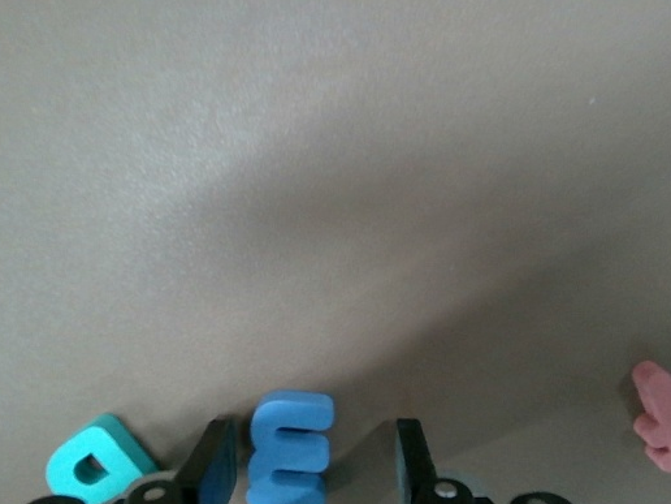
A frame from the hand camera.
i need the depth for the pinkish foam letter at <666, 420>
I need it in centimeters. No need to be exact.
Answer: 15 cm
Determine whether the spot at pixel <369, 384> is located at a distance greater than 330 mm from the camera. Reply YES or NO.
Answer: NO
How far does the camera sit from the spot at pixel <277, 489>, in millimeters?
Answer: 152 mm
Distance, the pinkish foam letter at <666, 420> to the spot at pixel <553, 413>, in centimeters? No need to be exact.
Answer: 3 cm
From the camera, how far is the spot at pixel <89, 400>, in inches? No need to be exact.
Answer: 6 in
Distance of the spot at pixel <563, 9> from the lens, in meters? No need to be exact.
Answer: 0.14 m
